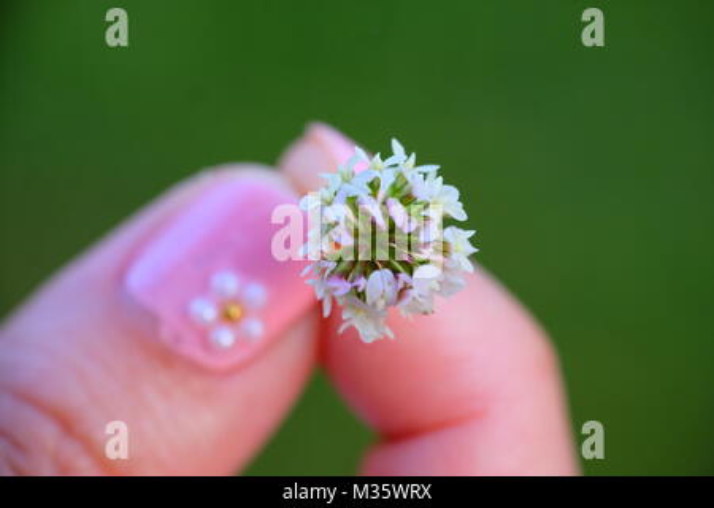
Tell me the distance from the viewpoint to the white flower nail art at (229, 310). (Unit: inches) approximately 4.0 in
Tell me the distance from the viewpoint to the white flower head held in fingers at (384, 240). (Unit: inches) approximately 3.1 in
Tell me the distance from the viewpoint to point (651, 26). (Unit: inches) approximately 5.4 in
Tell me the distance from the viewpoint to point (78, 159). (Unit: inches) approximately 5.5 in
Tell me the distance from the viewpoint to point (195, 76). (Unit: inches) approximately 5.5 in
